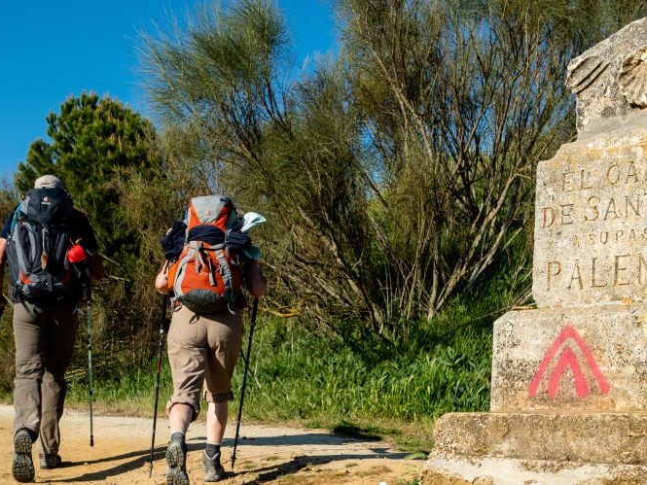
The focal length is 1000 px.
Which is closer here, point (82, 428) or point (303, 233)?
point (82, 428)

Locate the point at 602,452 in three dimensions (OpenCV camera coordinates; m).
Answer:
(1.28, 0.97, 4.59)

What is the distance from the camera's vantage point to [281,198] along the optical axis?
10646mm

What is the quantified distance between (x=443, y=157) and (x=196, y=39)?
3.02m

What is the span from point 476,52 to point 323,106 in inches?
69.8

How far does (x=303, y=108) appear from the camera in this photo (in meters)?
11.0

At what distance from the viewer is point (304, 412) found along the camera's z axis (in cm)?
928

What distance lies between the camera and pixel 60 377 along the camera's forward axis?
20.9ft

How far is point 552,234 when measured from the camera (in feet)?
17.5

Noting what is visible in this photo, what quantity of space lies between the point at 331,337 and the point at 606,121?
20.6 ft

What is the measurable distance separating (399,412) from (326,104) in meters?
3.86

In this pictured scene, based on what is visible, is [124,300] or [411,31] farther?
[124,300]

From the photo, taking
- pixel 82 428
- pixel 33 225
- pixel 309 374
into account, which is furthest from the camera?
pixel 309 374

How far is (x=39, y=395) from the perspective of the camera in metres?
6.19

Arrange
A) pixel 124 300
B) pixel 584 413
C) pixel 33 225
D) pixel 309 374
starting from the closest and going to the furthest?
pixel 584 413 → pixel 33 225 → pixel 309 374 → pixel 124 300

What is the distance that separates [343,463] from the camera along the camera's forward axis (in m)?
6.04

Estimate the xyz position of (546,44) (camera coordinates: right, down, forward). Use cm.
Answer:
(249, -222, 1114)

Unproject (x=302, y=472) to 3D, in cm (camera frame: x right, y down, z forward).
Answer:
(-13, 135, 583)

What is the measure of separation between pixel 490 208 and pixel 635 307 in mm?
6753

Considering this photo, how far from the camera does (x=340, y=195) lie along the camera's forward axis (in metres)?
10.8

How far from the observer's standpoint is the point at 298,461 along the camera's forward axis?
6163 mm

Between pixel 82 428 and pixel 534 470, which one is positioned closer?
pixel 534 470

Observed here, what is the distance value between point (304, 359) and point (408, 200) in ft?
6.76
